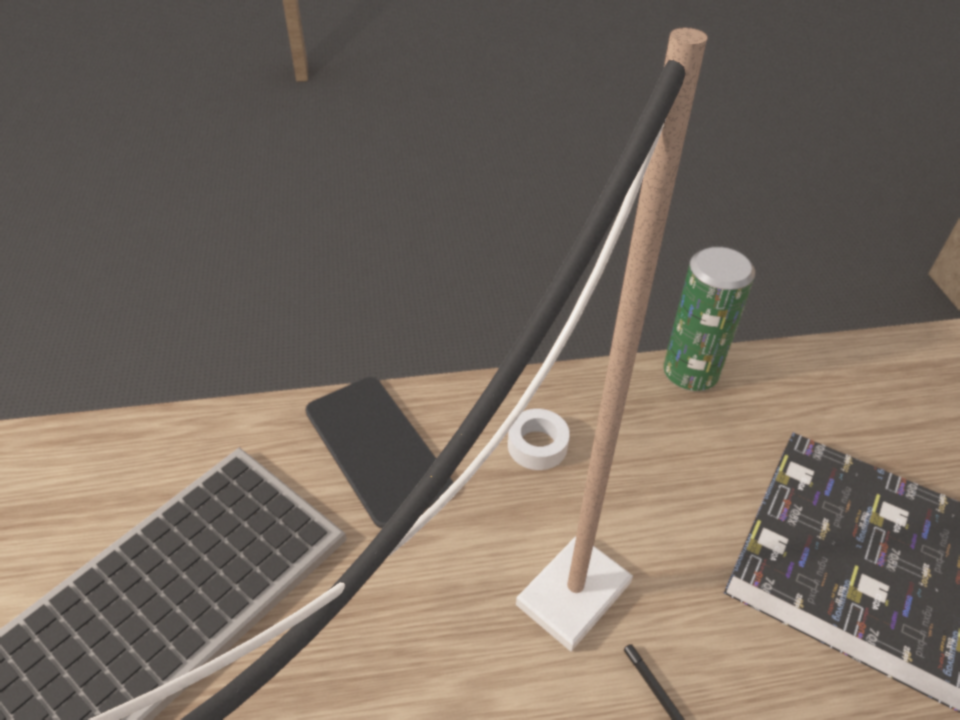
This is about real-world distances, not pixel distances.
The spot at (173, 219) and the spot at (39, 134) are 25.8 inches apart.
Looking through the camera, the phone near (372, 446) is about 26.3 inches away.
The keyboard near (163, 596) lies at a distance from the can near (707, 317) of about 18.9 inches.
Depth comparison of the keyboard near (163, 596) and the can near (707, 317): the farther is the can.
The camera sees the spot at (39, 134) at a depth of 90.6 inches.
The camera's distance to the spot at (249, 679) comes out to 10.8 inches.
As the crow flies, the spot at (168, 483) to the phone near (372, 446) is 6.8 inches.
